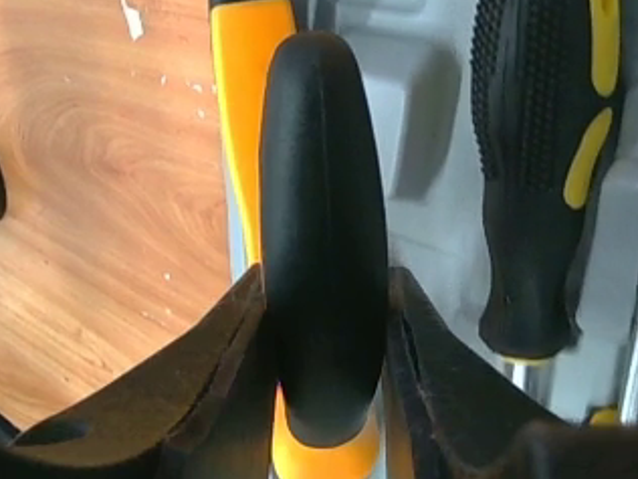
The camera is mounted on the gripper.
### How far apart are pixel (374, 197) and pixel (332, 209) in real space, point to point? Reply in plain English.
0.007 m or so.

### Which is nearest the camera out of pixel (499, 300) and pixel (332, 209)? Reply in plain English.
It looks like pixel (332, 209) is nearer.

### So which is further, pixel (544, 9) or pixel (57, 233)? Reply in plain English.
Pixel (57, 233) lies farther out.

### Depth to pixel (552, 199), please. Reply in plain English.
That's 0.136 m.

